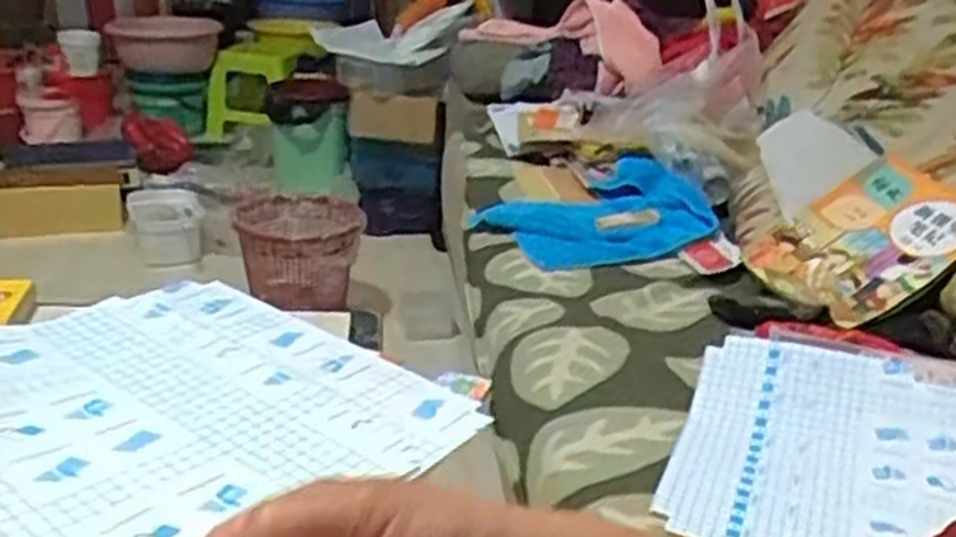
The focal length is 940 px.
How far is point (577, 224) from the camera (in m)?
1.340
